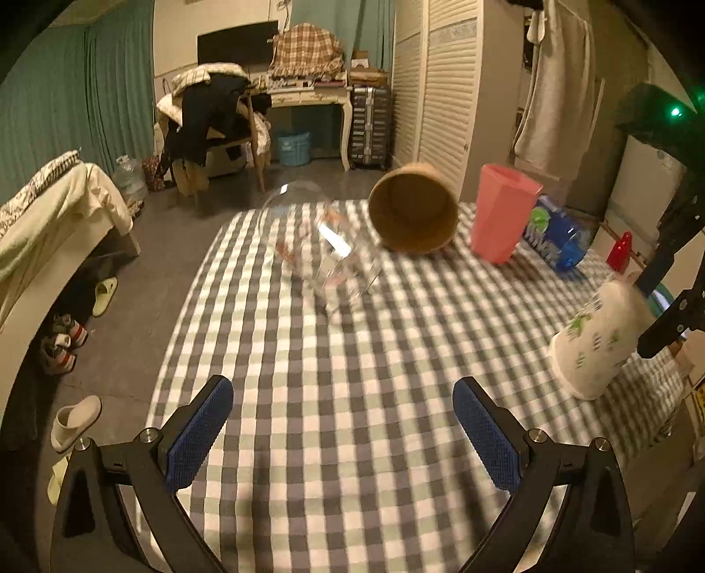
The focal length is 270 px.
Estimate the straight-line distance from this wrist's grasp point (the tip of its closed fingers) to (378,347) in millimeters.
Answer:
56

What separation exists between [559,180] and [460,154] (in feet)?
1.887

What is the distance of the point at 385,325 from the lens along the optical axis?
0.195 metres

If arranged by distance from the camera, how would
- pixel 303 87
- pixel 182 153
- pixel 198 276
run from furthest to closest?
pixel 303 87, pixel 182 153, pixel 198 276

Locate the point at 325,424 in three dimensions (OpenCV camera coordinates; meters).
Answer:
(-0.010, 0.069, 0.142)

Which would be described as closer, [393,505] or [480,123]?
[393,505]

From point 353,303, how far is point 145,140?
3.137 metres

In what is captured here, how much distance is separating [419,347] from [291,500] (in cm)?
12.8

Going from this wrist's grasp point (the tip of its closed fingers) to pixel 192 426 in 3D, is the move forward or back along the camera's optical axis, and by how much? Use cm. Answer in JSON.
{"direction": "back", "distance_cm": 6.1}

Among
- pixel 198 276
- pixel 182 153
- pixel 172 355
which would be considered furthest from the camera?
pixel 182 153

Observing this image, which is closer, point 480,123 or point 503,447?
point 503,447

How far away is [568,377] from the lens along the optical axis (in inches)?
5.73

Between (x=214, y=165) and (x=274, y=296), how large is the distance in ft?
6.984

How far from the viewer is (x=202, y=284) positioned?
226mm

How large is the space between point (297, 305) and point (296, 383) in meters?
0.069

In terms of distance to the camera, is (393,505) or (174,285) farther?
(174,285)

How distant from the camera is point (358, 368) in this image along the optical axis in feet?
0.554

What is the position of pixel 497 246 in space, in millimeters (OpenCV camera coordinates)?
(159, -56, 242)

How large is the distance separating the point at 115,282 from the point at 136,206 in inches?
39.09

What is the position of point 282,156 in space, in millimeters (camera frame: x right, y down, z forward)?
(-512, -1228, 2020)

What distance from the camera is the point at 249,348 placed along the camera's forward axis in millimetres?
178

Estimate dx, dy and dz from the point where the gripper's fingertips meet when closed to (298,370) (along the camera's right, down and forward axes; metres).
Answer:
(-0.028, 0.009, 0.037)

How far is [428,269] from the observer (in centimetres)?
24.5

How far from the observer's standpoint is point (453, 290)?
225 millimetres

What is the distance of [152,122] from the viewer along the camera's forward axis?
1776mm

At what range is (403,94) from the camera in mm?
1566

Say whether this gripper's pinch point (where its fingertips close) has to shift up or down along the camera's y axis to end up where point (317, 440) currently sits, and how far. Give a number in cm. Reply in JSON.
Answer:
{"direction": "down", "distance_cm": 4.2}
